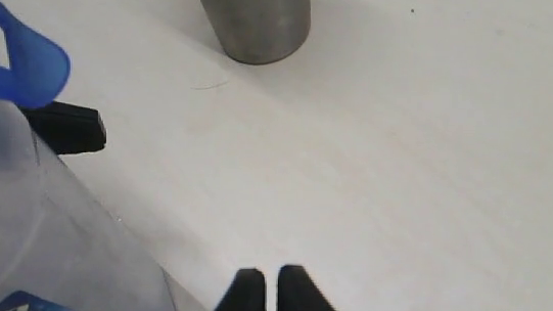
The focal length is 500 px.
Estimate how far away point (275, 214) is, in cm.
26.2
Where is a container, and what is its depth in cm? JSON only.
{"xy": [30, 269], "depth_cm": 13.7}
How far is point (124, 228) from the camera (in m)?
0.209
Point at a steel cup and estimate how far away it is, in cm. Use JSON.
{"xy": [251, 7], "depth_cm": 27.1}
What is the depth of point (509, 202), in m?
0.243
